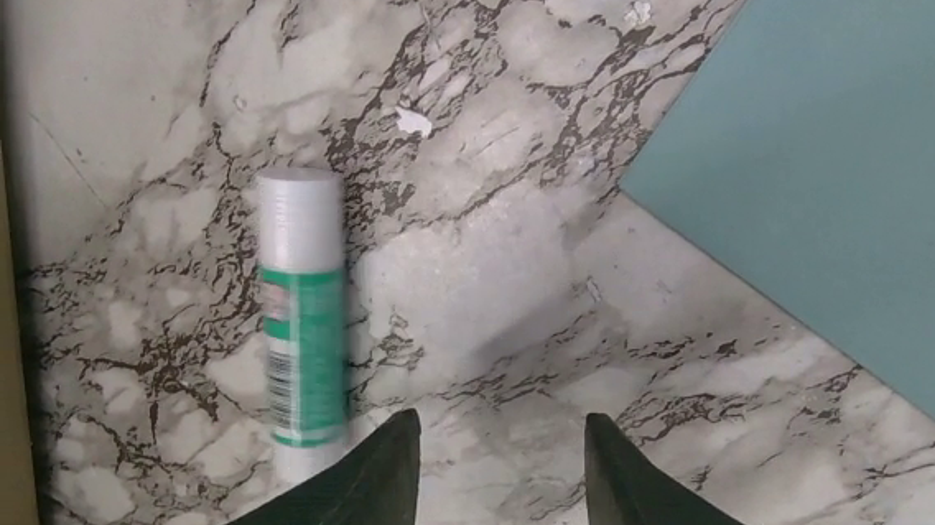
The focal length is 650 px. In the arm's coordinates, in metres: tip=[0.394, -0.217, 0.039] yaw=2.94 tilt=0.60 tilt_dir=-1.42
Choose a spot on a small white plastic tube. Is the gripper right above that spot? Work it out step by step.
Small white plastic tube: at (302, 198)
Going straight down, the gripper lands at: (524, 392)
Error right in the picture ≈ -0.049 m
Error up in the picture ≈ 0.050 m
Picture right, in the arm's axes = (cos(yaw), sin(yaw)) = (cos(2.94), sin(2.94)) = (-0.980, 0.200)
Picture up, in the arm's axes = (-sin(yaw), cos(yaw)) = (-0.200, -0.980)
Move = error right * picture right + error up * picture up = -0.049 * (-0.980, 0.200) + 0.050 * (-0.200, -0.980) = (0.038, -0.059) m
Goal = tip + move = (0.394, -0.217) + (0.038, -0.059) = (0.432, -0.276) m
Distance to move = sqrt(0.038^2 + (-0.059)^2) = 0.070 m
Lined up (within 0.02 m)? 0.070 >= 0.02, so no
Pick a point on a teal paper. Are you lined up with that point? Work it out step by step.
Teal paper: at (853, 152)
Going straight down, the gripper lands at: (524, 392)
Error right in the picture ≈ 0.070 m
Error up in the picture ≈ 0.061 m
Picture right, in the arm's axes = (cos(yaw), sin(yaw)) = (cos(2.94), sin(2.94)) = (-0.980, 0.200)
Picture up, in the arm's axes = (-sin(yaw), cos(yaw)) = (-0.200, -0.980)
Move = error right * picture right + error up * picture up = 0.070 * (-0.980, 0.200) + 0.061 * (-0.200, -0.980) = (-0.081, -0.046) m
Goal = tip + move = (0.394, -0.217) + (-0.081, -0.046) = (0.313, -0.263) m
Distance to move = sqrt((-0.081)^2 + (-0.046)^2) = 0.093 m
Lined up (within 0.02 m)? 0.093 >= 0.02, so no
